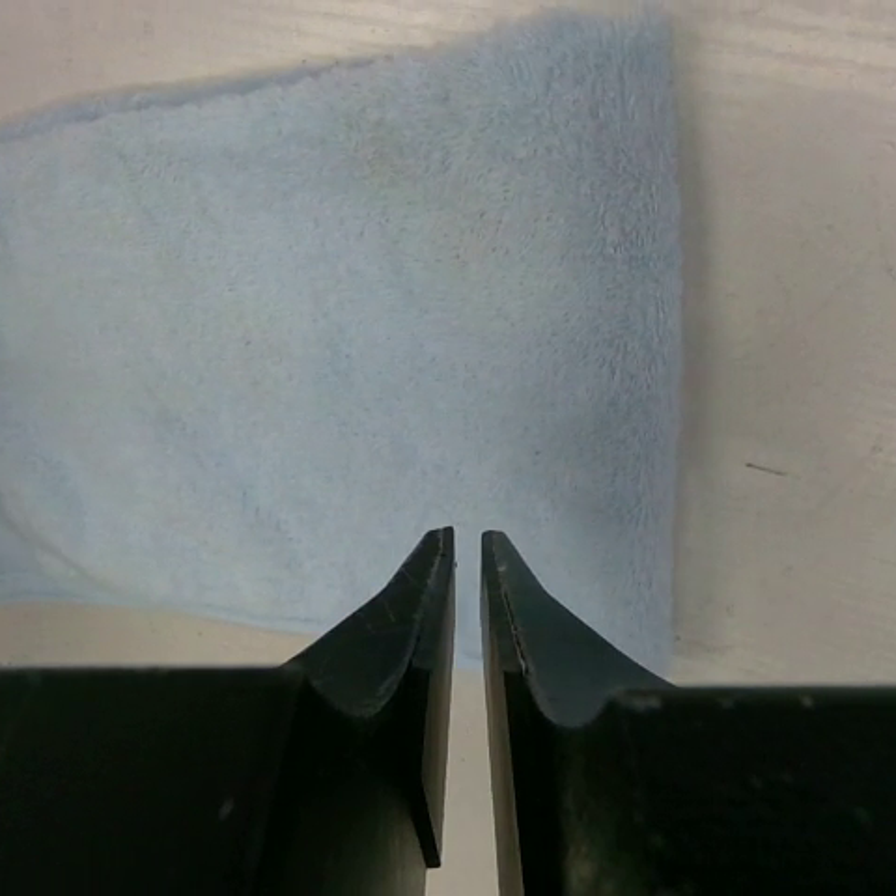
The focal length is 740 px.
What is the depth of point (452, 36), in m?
0.177
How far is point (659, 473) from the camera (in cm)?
20.0
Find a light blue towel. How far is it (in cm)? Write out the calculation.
Pixel: (215, 340)
Edges: (269, 79), (269, 624)
Size in pixels = 624 − 79 = 545 px
True size ≈ 18.5 cm
Depth = focal length × true size / size in pixels = 740 × 18.5 / 545 = 25.1 cm
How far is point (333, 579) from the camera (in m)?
0.258
